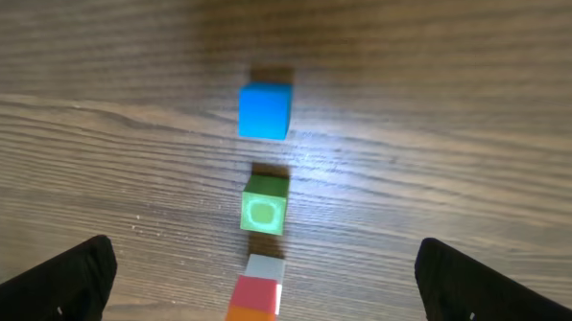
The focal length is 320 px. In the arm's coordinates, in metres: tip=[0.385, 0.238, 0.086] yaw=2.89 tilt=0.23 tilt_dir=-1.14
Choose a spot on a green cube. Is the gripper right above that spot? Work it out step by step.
Green cube: at (264, 194)
Spot straight below the gripper: (292, 148)
Offset right in the picture ≈ -0.014 m
Offset up in the picture ≈ -0.022 m
Picture right, in the arm's axes = (cos(yaw), sin(yaw)) = (cos(2.89), sin(2.89)) = (-0.969, 0.249)
Picture up, in the arm's axes = (-sin(yaw), cos(yaw)) = (-0.249, -0.969)
Move = offset right · picture right + offset up · picture up = -0.014 · (-0.969, 0.249) + (-0.022) · (-0.249, -0.969) = (0.019, 0.018) m
Target = tip + move = (0.385, 0.238) + (0.019, 0.018) = (0.404, 0.256) m
Length of the move = √(0.019² + 0.018²) = 0.026 m
Lined up (within 0.02 m)? 0.026 ≥ 0.02, so no
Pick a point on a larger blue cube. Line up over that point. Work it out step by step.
Larger blue cube: at (264, 115)
Spot straight below the gripper: (292, 148)
Offset right in the picture ≈ -0.015 m
Offset up in the picture ≈ 0.026 m
Picture right, in the arm's axes = (cos(yaw), sin(yaw)) = (cos(2.89), sin(2.89)) = (-0.969, 0.249)
Picture up, in the arm's axes = (-sin(yaw), cos(yaw)) = (-0.249, -0.969)
Move = offset right · picture right + offset up · picture up = -0.015 · (-0.969, 0.249) + 0.026 · (-0.249, -0.969) = (0.008, -0.029) m
Target = tip + move = (0.385, 0.238) + (0.008, -0.029) = (0.393, 0.209) m
Length of the move = √(0.008² + (-0.029)²) = 0.030 m
Already lined up (within 0.02 m)? 0.030 ≥ 0.02, so no
